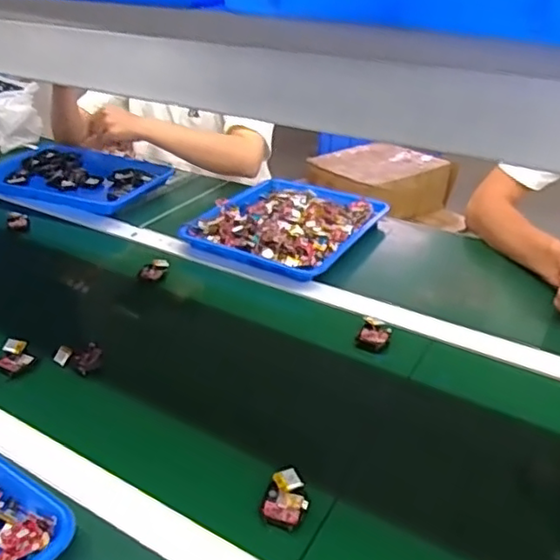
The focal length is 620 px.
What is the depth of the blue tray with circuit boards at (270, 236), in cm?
104.2
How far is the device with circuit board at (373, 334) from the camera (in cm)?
77.9
